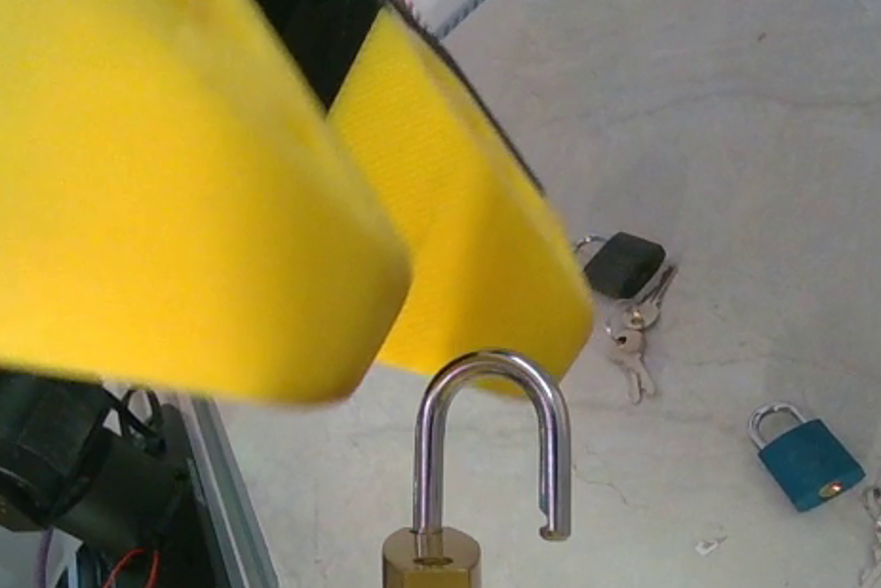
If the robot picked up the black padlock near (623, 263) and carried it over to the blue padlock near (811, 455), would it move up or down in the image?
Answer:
down
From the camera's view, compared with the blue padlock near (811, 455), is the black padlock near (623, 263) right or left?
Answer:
left
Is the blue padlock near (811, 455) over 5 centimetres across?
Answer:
No.
